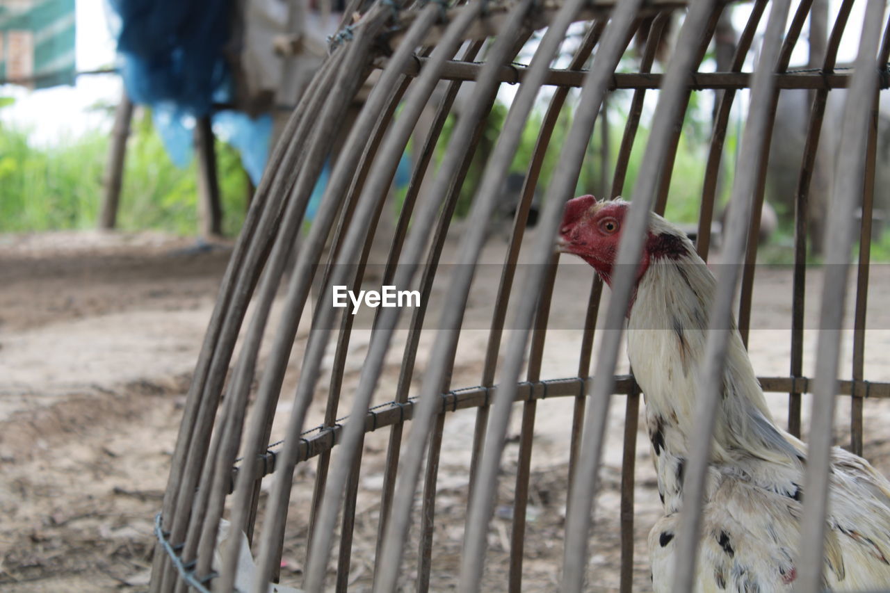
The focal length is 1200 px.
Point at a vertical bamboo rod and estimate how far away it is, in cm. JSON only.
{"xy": [295, 291], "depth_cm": 111.0}
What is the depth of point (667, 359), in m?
1.377
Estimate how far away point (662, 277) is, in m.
1.389
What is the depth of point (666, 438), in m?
1.407
